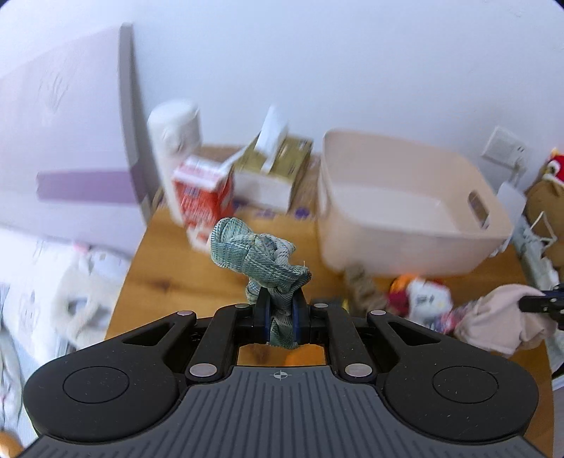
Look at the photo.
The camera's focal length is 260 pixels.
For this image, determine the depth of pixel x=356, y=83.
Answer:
roughly 37.3 cm
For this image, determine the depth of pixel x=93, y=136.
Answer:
roughly 37.8 cm
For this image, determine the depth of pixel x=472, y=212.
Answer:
roughly 34.0 cm
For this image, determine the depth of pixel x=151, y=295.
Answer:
roughly 27.7 cm
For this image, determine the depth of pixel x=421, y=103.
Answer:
roughly 38.5 cm
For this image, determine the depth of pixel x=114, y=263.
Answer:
roughly 52.1 cm
